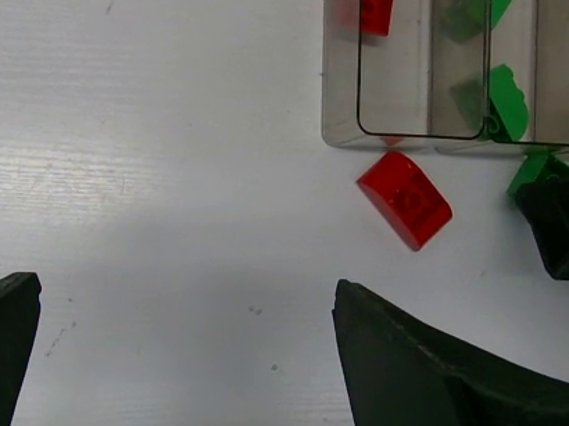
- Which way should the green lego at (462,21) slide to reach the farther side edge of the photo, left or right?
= left
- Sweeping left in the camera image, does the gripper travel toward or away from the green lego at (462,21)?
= away from
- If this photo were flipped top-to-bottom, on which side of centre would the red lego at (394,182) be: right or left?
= right
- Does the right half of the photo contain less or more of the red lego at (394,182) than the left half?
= more
